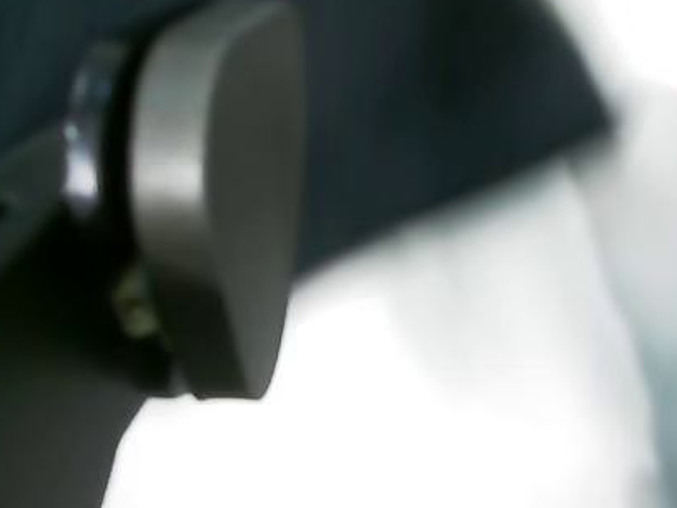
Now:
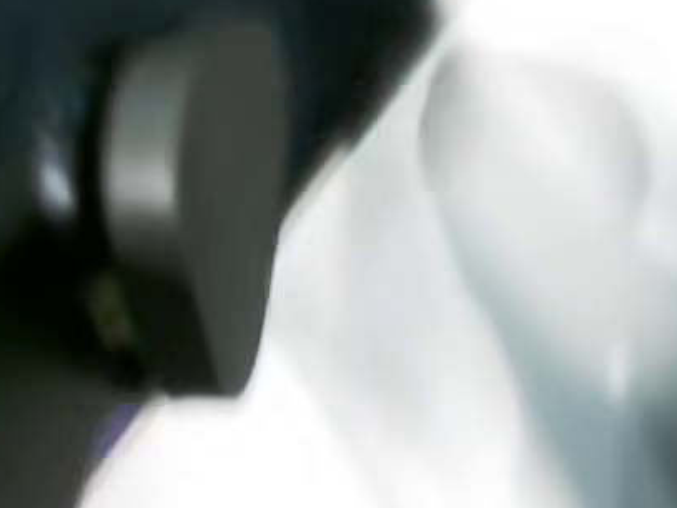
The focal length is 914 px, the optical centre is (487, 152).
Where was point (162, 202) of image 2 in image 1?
moved
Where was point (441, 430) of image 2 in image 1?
[490, 243]
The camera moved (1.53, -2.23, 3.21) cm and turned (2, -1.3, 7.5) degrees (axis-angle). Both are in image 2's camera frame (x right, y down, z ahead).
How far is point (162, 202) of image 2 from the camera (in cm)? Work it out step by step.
Same point in image 1: it moved, so can't triangulate
Depth by eye ≈ 7.8 cm
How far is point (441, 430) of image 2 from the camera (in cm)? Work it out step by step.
Same point in image 1: (490, 243)
Lens distortion: small
With the camera's turn undone = (490, 243) rotated by (-2, 1.3, -7.5) degrees = (525, 273)
Shift in y = 273 - 430 = -157 px
Pixels from centre = 273 - 152 = 121 px
Depth = (focal length × move down - pixels from centre × move ahead) / shift = (914 × (-2.23) - 121 × 3.21) / (-157) = (-2038.22 - 388.41) / (-157) = -2426.63 / (-157) = 15.5 cm
